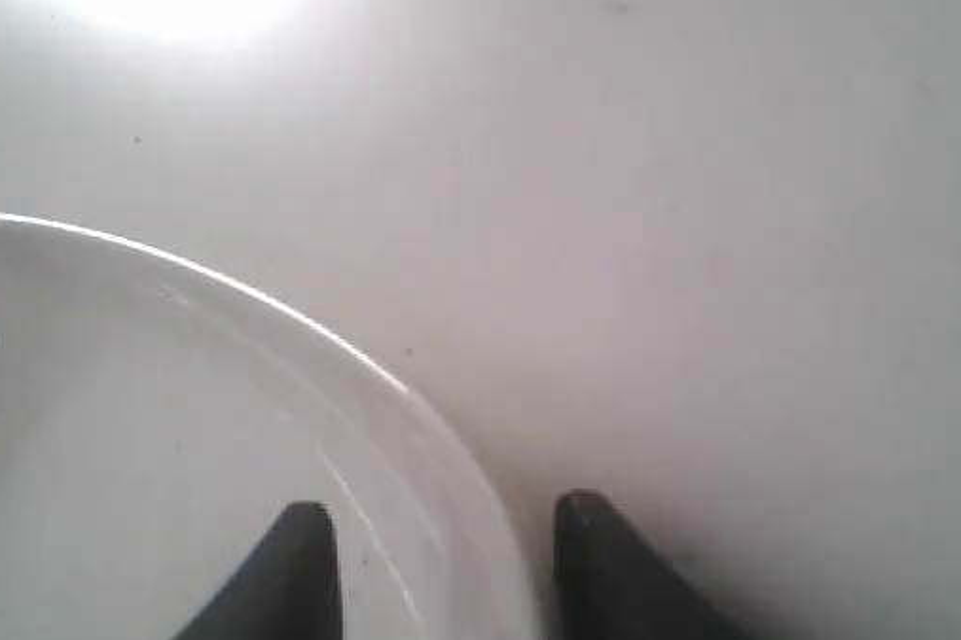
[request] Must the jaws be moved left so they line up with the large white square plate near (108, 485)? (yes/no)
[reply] yes
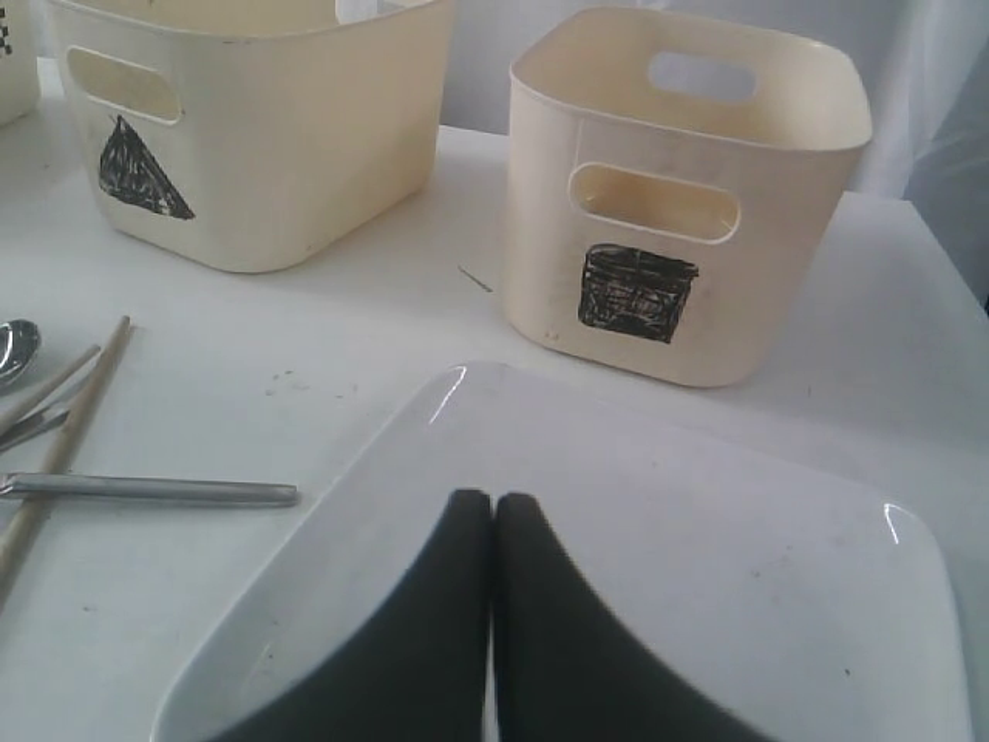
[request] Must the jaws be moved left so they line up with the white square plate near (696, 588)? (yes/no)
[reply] no
